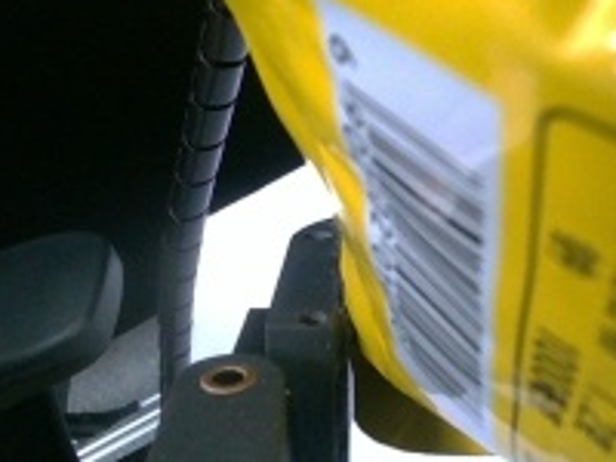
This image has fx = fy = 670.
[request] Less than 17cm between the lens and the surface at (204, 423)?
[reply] yes
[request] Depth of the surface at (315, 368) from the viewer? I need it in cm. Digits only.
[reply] 9.1
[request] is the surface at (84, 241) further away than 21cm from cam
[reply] yes
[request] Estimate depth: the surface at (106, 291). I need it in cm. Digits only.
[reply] 26.6
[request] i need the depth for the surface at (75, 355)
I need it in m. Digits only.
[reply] 0.252
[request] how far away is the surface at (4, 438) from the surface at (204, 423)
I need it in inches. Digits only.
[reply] 10.4
